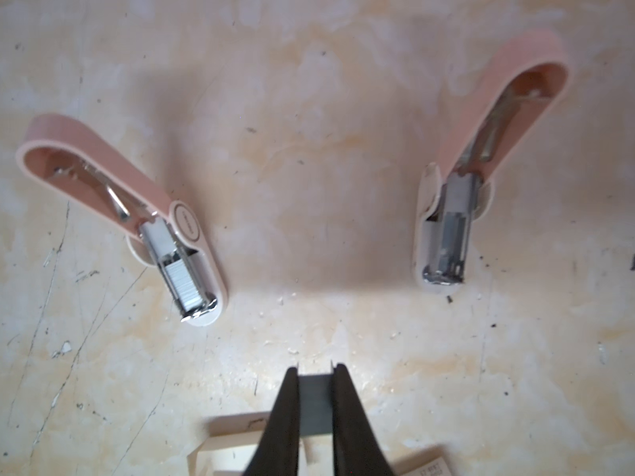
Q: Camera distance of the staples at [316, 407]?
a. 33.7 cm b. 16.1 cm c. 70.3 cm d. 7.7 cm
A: d
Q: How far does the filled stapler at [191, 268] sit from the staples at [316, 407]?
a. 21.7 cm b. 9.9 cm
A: b
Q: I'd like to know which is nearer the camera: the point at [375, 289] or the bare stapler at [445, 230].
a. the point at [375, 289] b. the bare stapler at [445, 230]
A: b
